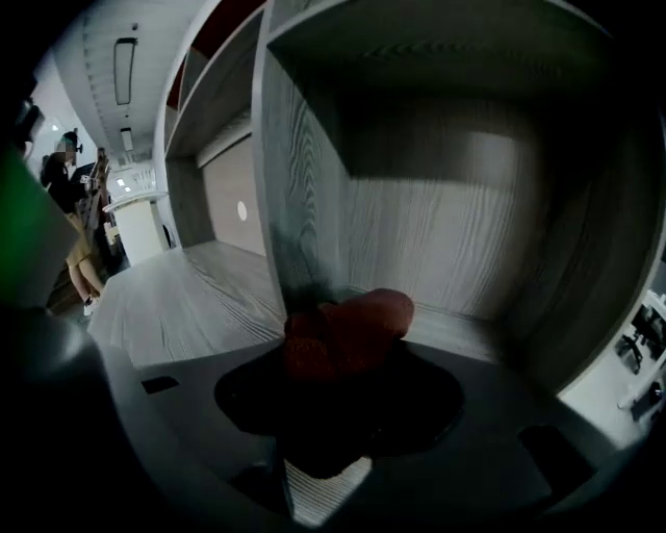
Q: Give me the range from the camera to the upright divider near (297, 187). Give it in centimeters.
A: 12.3 centimeters
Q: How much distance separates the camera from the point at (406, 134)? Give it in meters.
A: 0.138 meters
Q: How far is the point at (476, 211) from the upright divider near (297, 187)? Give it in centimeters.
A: 18.5 centimeters
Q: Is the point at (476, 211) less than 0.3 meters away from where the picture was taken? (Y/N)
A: Y
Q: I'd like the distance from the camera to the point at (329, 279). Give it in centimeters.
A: 20.0 centimeters
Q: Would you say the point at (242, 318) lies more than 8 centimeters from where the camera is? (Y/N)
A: Y
